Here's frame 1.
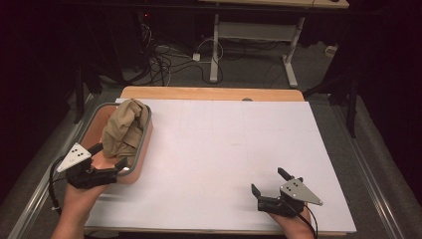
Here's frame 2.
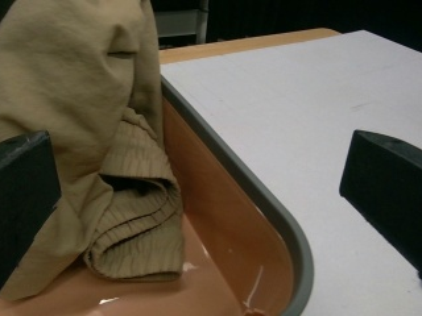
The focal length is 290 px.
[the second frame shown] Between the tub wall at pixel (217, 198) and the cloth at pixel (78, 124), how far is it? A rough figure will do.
Straight line: 93 millimetres.
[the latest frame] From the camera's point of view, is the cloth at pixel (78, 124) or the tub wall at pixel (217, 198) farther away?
Probably the tub wall.
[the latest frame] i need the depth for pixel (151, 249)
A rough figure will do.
It's roughly 185 millimetres from the lens.
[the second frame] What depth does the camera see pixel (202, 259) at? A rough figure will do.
That's 204 millimetres.
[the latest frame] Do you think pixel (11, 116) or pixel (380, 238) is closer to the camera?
Pretty sure it's pixel (11, 116).
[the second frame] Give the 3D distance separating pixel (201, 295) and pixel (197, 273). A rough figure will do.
Somewhere around 15 millimetres.
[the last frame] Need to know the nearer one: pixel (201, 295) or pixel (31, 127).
The nearer one is pixel (31, 127).
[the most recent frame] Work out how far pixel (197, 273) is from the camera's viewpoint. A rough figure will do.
Somewhere near 196 millimetres.
